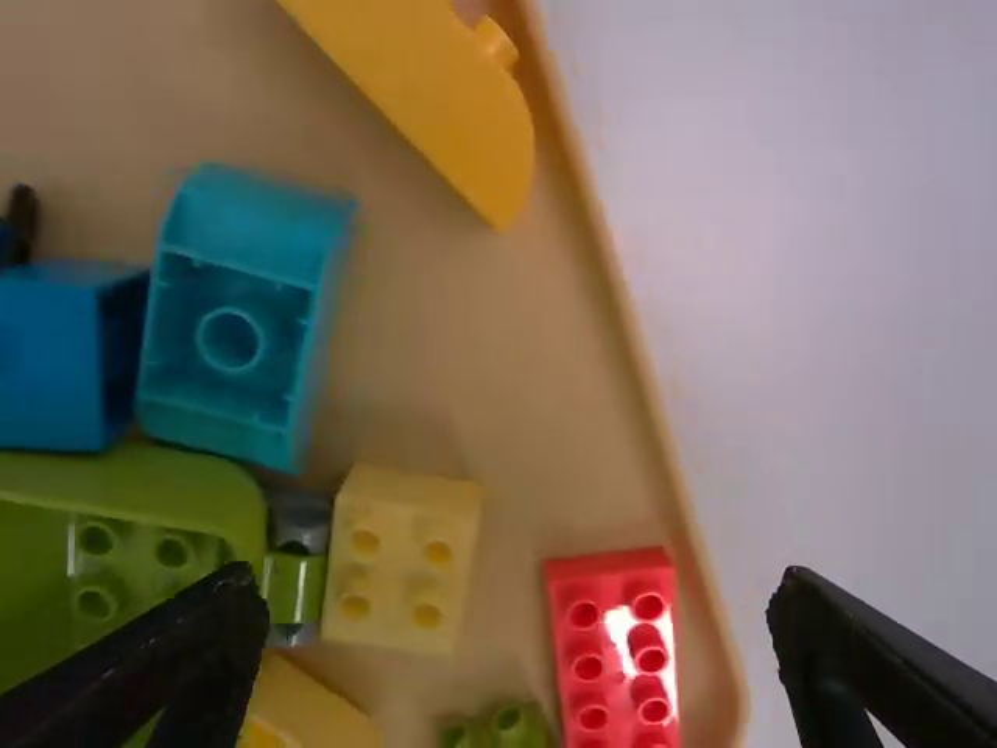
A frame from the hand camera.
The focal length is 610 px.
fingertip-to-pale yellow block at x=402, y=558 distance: 2.0 inches
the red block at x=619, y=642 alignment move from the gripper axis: right 1.1 inches, down 2.3 inches
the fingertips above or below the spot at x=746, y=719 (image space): above
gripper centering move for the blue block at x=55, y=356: left 3.3 inches, up 1.1 inches
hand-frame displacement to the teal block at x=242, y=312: left 2.1 inches, up 1.3 inches, forward 1.7 inches
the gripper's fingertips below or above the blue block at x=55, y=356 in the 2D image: below
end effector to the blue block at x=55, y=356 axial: 1.2 inches
